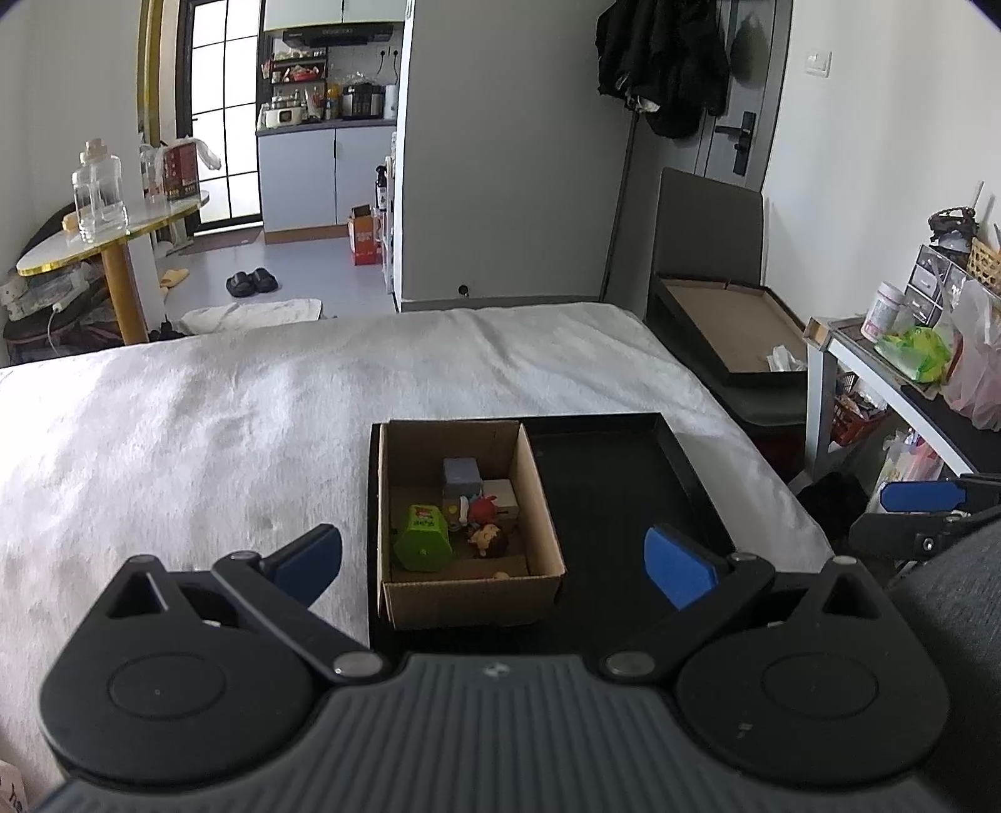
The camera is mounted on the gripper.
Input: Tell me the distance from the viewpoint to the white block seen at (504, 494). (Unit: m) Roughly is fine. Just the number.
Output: 0.48
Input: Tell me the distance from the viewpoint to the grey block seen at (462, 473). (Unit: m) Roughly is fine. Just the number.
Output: 0.47
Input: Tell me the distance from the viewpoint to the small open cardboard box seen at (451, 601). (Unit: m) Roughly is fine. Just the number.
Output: 0.35
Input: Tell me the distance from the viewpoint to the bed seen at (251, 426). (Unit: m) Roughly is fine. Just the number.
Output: 0.57
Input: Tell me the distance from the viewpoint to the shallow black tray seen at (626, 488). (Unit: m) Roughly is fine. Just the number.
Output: 0.54
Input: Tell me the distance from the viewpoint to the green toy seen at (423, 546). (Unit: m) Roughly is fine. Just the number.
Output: 0.40
